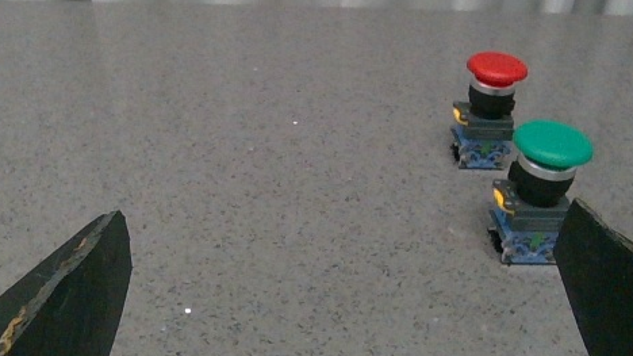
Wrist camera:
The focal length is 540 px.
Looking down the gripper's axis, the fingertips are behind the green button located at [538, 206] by 14.4cm.
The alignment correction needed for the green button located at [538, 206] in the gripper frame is 12.6cm to the right and 11.7cm down.
